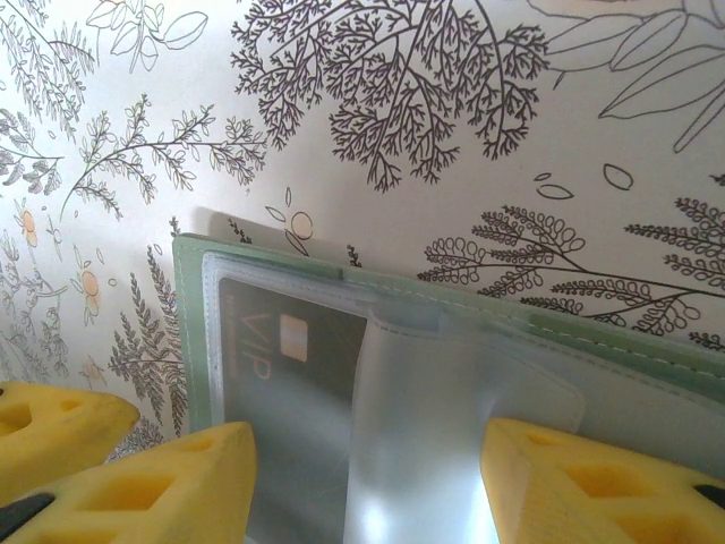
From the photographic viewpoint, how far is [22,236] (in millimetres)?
218

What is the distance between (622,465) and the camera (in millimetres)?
70

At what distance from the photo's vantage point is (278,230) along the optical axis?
0.120 metres

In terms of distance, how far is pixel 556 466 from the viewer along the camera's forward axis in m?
0.069

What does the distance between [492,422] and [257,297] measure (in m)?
0.063

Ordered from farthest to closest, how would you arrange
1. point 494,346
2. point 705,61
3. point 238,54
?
point 238,54
point 494,346
point 705,61

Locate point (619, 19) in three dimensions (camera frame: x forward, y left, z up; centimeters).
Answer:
(7.0, -4.0, 4.0)

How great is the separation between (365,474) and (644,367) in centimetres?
6.3

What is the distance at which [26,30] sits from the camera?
17.6 centimetres

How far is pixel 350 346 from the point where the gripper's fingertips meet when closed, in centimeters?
2.1

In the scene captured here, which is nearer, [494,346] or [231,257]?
[494,346]

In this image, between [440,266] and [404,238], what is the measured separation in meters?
0.010

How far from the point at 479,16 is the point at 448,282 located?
0.052 metres

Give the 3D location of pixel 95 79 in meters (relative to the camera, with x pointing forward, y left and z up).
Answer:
(0.155, 0.096, 0.068)

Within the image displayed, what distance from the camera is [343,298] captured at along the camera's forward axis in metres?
0.099

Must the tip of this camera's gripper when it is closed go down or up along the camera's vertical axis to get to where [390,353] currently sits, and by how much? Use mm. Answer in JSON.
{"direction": "up", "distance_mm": 19}

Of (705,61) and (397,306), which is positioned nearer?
(705,61)

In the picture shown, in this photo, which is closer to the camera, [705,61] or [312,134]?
[705,61]

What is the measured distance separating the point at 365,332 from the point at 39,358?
22.9 centimetres

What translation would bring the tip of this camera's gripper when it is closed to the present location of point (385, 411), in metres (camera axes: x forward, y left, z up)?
(0.003, -0.003, 0.005)

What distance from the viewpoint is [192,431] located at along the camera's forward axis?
0.489 feet

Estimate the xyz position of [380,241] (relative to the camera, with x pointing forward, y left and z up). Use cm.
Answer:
(10.3, -0.3, 0.7)

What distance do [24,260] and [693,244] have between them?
0.273m

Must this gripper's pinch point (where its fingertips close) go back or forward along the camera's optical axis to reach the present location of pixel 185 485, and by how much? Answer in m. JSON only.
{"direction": "back", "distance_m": 0.027}

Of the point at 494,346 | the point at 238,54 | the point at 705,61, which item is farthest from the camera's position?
the point at 238,54

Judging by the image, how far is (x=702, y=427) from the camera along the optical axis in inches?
2.84

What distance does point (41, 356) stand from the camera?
0.235m
